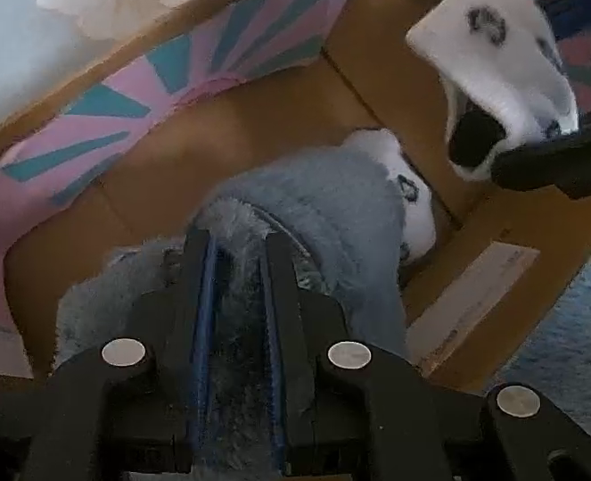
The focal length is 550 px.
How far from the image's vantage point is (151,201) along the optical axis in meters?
0.273

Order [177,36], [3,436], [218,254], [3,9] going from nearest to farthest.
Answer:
[3,436] → [218,254] → [177,36] → [3,9]

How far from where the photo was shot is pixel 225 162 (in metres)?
0.281

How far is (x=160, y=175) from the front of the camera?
0.274 meters

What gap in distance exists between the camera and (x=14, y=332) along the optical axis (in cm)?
24.0

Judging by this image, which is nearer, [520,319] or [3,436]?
[3,436]

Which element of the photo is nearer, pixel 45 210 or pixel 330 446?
pixel 330 446

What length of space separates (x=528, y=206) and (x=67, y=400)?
0.249 metres

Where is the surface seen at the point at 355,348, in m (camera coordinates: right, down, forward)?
(0.010, 0.018, 0.088)

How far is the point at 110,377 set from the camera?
7.7 cm

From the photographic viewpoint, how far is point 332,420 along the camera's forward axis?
3.07 inches

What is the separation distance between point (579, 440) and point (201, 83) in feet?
0.756

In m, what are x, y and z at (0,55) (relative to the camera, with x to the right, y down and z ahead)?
(-0.164, -0.098, 0.261)

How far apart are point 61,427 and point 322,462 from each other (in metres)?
0.037

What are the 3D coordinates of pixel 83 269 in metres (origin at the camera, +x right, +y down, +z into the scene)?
(-0.106, 0.017, 0.264)

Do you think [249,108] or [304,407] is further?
[249,108]

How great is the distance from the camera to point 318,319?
0.098m

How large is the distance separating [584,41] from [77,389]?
0.898 ft

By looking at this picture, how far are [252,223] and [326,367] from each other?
0.048 meters

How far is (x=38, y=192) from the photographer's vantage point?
0.229m

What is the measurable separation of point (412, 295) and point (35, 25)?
0.831 feet

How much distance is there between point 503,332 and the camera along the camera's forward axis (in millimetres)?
213

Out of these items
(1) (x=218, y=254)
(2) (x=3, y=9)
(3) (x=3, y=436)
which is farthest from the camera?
(2) (x=3, y=9)
